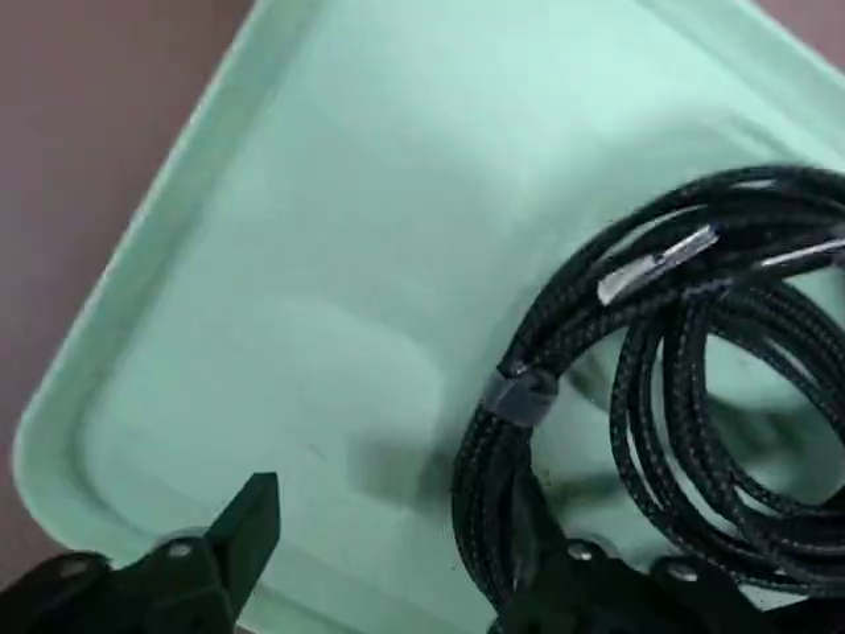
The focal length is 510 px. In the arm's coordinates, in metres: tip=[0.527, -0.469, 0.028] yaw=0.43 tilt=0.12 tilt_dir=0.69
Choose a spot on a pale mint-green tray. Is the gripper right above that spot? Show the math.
Pale mint-green tray: pixel (291, 305)
Spot straight below the gripper: (394, 461)
Gap right in the image ≈ -0.034 m
Gap up in the image ≈ 0.055 m
Image right, in the arm's axes = (cos(yaw), sin(yaw)) = (cos(0.43), sin(0.43)) = (0.909, 0.417)
Image up, in the arm's axes = (-sin(yaw), cos(yaw)) = (-0.417, 0.909)
Move = gap right · image right + gap up · image up = -0.034 · (0.909, 0.417) + 0.055 · (-0.417, 0.909) = (-0.054, 0.036) m
Goal = tip + move = (0.527, -0.469) + (-0.054, 0.036) = (0.473, -0.433) m
Length of the move = √((-0.054)² + 0.036²) = 0.065 m
Lined up (within 0.02 m)? 0.065 ≥ 0.02, so no
